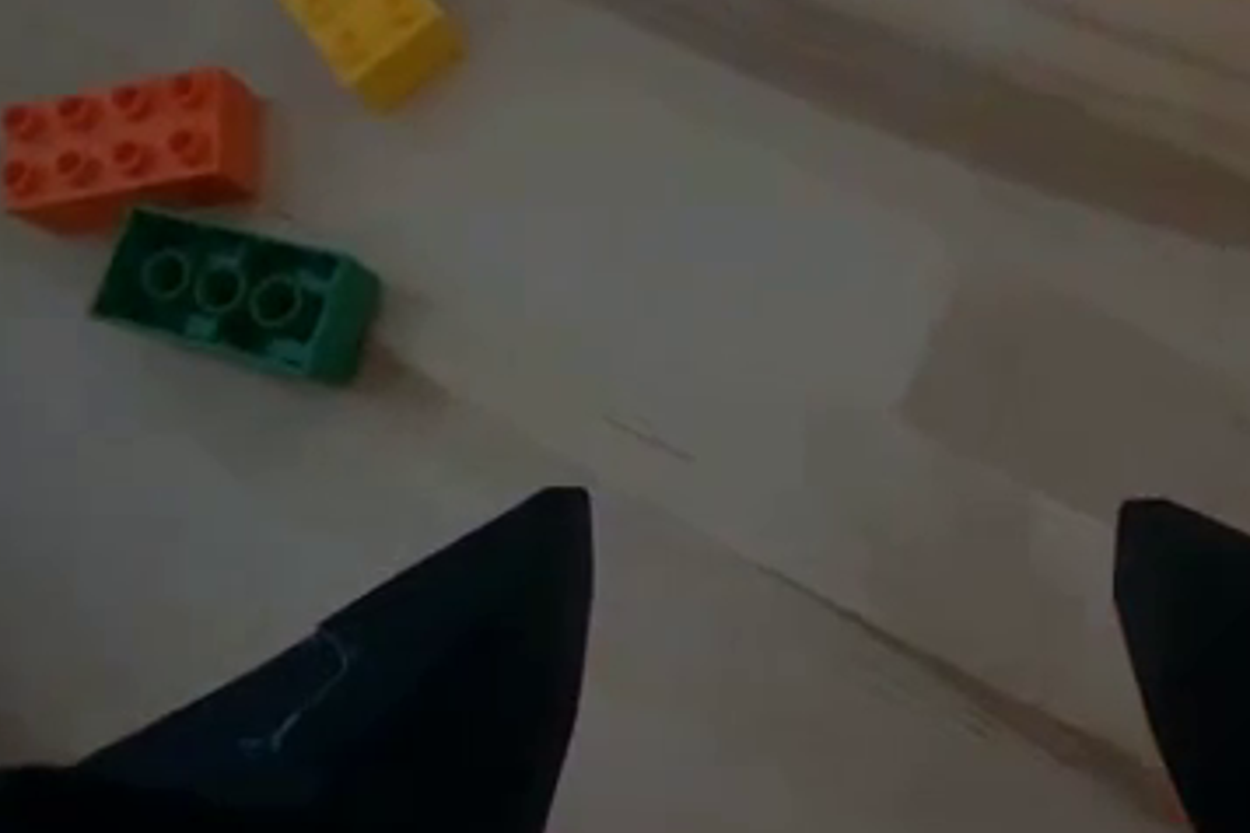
Query: Which side of the orange brick seen at x=138, y=145 would you tap to send it toward the middle of the picture, right or left?
Result: Left
Query: The green brick seen at x=239, y=288 would fall on which page of a book spread, right or left, if the image is printed mirrored?
Result: Right
